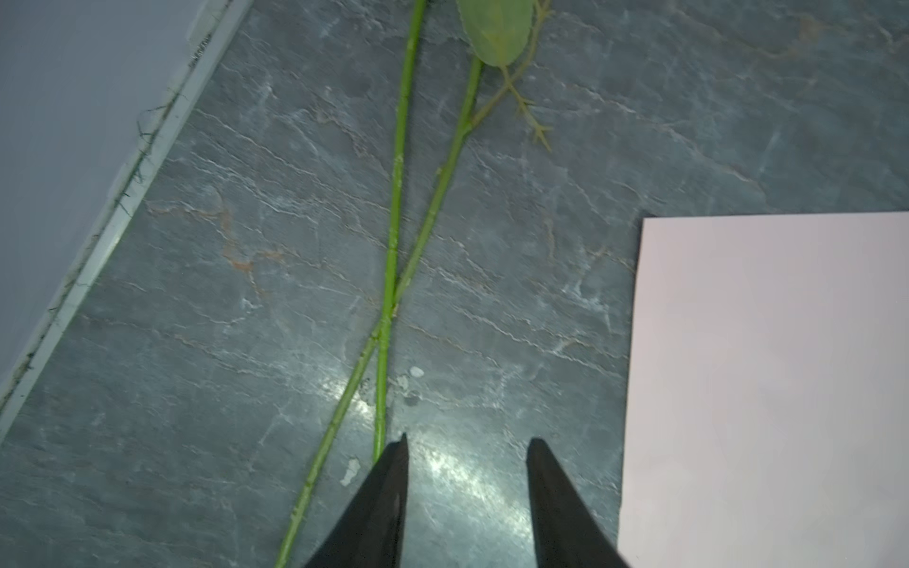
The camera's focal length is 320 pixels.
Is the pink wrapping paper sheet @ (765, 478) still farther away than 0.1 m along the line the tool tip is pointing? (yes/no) No.
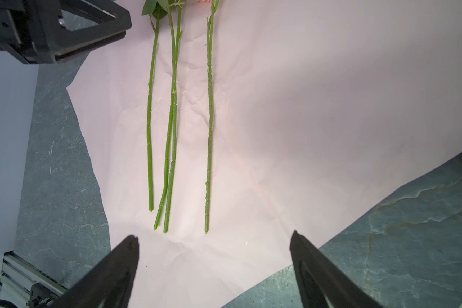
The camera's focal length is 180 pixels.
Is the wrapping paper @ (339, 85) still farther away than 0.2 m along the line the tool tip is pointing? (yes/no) No.
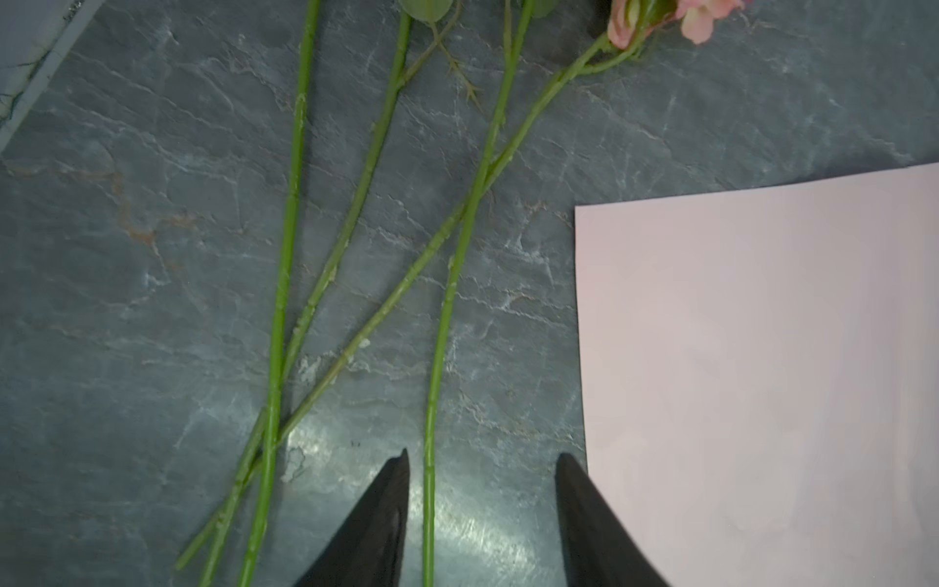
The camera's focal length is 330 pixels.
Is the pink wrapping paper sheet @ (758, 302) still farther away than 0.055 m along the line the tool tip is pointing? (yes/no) Yes.
